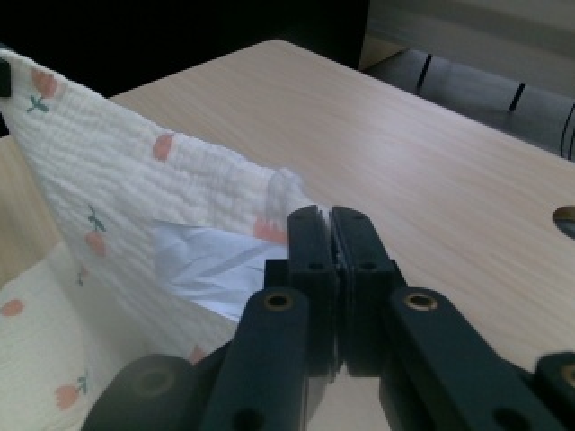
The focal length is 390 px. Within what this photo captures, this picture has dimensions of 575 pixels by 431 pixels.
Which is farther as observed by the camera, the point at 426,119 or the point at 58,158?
the point at 426,119

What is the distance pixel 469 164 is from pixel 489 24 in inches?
52.90

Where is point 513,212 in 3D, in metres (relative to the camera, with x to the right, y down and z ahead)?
(0.208, -0.002, 0.357)

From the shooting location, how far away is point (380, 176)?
404 millimetres

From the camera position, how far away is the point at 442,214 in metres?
0.361

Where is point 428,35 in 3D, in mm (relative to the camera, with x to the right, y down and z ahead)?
(587, -751, 1610)

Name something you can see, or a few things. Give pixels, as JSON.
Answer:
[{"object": "white label", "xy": [203, 261]}]

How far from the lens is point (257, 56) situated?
643mm

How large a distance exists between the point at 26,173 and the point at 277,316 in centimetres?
48.8

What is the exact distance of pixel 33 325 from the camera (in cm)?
30.1

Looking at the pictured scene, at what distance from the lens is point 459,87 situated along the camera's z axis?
2064 mm

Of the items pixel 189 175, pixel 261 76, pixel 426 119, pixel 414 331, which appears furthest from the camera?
pixel 261 76

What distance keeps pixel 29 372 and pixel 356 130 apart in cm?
39.2

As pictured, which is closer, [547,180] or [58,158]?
[58,158]

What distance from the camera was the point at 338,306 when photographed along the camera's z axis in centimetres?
8.1

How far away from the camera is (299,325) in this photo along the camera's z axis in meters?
0.061

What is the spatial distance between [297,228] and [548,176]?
0.398m

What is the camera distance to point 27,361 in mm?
279
